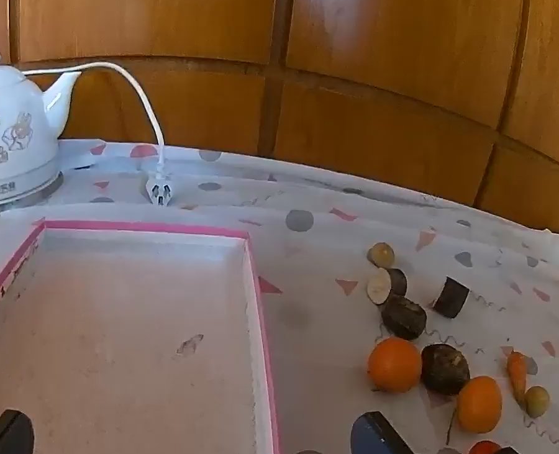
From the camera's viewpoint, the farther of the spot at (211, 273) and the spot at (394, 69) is the spot at (394, 69).
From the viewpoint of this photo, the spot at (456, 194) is 605 millimetres away.
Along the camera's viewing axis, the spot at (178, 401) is 194 millimetres out.
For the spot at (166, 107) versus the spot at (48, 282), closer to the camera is the spot at (48, 282).
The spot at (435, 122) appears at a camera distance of 548 millimetres.
